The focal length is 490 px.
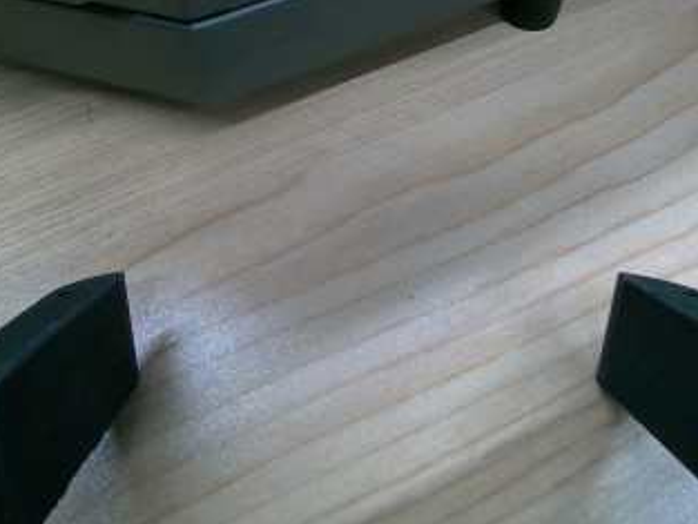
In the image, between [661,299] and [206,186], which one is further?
[206,186]

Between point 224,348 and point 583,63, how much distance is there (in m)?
0.171

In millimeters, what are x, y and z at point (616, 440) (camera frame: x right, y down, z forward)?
(67, 45, 126)

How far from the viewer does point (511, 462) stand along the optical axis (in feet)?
0.399

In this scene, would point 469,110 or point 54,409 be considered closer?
point 54,409

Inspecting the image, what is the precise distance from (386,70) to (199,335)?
0.397 feet

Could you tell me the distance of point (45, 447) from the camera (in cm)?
6.6

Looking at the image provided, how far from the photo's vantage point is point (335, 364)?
131 millimetres

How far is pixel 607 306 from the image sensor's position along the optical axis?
143mm

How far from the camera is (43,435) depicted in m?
0.065

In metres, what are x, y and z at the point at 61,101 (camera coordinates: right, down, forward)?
(-0.106, -0.059, 0.171)

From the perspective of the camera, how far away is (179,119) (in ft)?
0.556

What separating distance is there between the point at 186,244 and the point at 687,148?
0.565 feet

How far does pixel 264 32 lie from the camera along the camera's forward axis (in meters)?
0.142

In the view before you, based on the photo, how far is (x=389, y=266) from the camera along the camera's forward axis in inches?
5.74

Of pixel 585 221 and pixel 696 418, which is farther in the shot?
pixel 585 221

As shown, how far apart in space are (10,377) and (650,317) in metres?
0.099

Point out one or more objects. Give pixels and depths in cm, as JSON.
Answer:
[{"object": "grey tray", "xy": [181, 45], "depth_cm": 13.5}, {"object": "light wooden table", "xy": [380, 250], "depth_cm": 14.8}]
